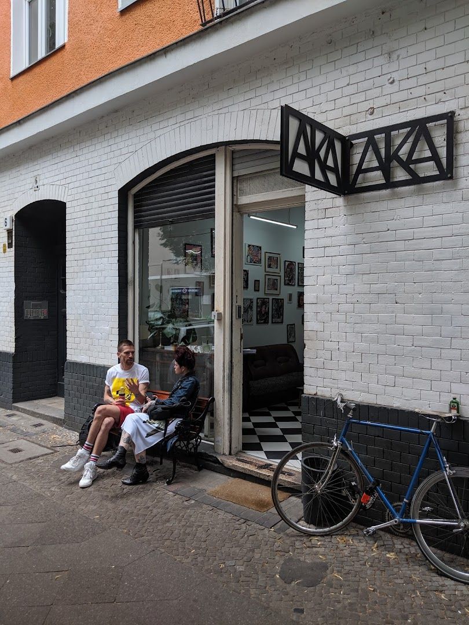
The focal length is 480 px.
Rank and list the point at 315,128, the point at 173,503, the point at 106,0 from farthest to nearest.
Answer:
the point at 106,0 → the point at 173,503 → the point at 315,128

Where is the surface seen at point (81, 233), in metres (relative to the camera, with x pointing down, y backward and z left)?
(-1.10, -6.71, 2.12)

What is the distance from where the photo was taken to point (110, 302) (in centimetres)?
634

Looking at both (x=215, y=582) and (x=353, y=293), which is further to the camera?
(x=353, y=293)

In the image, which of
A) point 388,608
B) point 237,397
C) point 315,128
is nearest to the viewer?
point 388,608

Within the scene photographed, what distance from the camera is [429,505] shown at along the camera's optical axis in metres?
3.49

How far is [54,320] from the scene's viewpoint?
859 cm

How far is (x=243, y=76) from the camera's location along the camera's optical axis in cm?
485

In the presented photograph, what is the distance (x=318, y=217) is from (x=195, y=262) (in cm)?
198

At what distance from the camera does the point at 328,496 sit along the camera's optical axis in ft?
12.5

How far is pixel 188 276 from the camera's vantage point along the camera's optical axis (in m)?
5.88

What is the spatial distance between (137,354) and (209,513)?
2728mm

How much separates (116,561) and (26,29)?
843 centimetres

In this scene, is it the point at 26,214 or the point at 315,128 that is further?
the point at 26,214

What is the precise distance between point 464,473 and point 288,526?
148cm

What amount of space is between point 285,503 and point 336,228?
7.96 ft

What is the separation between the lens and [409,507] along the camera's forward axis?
3.46m

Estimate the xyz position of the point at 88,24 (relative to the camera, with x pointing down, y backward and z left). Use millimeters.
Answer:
(-3866, -6500, 1962)

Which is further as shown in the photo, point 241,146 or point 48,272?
point 48,272

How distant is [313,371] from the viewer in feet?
14.0

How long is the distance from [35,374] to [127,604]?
6150mm

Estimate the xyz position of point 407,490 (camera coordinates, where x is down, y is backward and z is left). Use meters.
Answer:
(1.35, -3.66, -1.31)

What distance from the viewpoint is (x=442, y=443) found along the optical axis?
3.51 meters
